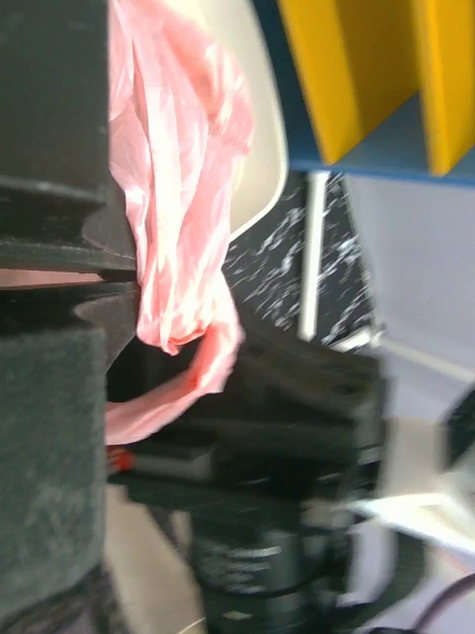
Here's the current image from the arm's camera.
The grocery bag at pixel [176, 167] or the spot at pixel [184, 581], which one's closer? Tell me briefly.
Should be the grocery bag at pixel [176, 167].
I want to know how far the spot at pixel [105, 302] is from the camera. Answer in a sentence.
Its depth is about 75 mm.
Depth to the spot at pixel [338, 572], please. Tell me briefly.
About 157 mm from the camera.
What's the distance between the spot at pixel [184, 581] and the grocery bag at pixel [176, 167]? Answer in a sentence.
It comes to 360 mm.
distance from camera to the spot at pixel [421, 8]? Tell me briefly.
Roughly 304 mm from the viewpoint.
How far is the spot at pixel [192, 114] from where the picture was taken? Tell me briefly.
Somewhere near 107 mm.
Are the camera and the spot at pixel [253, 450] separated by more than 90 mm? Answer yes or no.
Yes.
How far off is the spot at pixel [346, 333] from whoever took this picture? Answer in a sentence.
Its depth is about 886 mm.
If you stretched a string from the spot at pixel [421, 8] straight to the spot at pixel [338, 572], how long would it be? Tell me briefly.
About 370 mm, straight-line.
